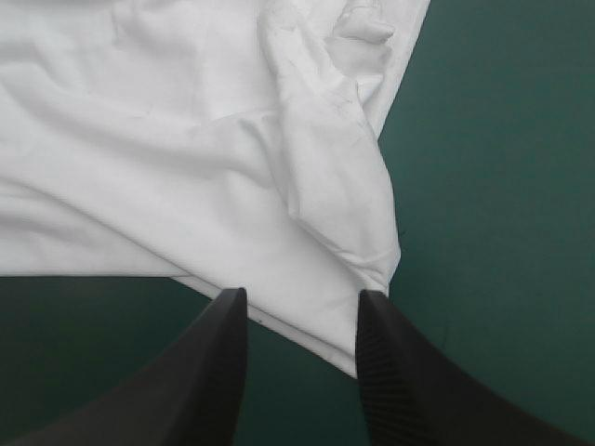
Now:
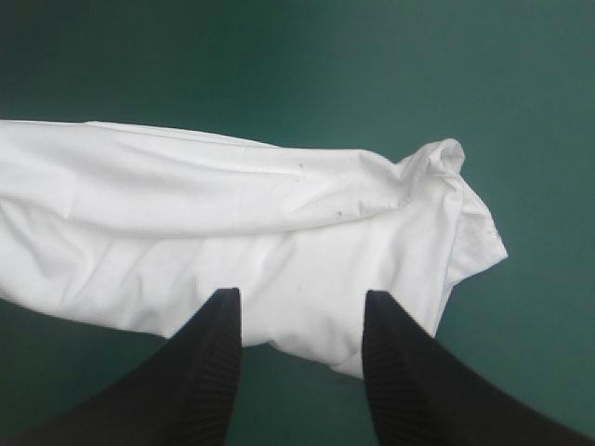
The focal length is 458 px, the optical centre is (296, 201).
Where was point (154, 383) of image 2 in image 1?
on the gripper
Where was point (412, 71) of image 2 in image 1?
out of view
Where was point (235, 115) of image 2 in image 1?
out of view
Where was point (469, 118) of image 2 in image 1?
out of view
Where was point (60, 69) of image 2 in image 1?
out of view
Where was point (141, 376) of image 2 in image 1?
on the gripper
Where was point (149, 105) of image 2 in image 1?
out of view
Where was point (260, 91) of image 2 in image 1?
out of view
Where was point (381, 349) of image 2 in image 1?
on the gripper
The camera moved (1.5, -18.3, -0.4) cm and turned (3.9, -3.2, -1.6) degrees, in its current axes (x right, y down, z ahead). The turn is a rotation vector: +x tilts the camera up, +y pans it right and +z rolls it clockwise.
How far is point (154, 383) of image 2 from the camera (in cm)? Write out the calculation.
Match in image 1: it moves with the camera, so can't triangulate
Depth by eye ≈ 7.5 cm
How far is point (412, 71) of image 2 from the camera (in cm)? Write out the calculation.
Match in image 1: out of view, so can't triangulate
Depth by eye ≈ 32.3 cm
